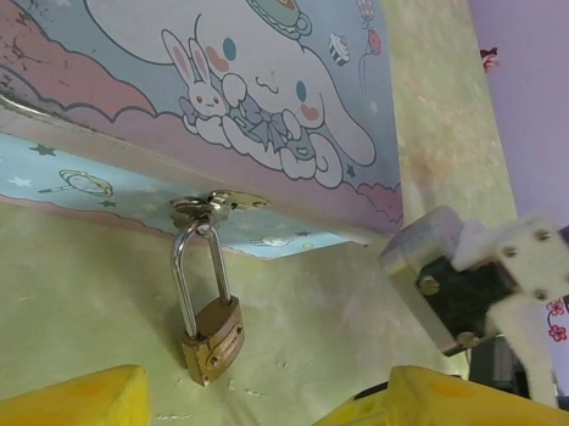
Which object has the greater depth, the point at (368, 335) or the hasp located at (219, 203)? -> Farther: the point at (368, 335)
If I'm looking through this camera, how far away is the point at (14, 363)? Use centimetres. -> I'd estimate 15.3 cm.
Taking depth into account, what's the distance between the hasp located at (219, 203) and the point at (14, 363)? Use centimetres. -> Looks like 8.6 cm.
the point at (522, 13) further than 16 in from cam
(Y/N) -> Y
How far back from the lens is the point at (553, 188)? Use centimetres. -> The depth is 62.4 cm.
